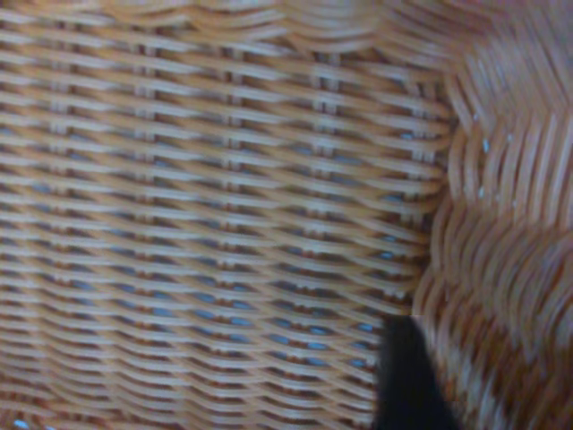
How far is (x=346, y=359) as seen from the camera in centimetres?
16.5
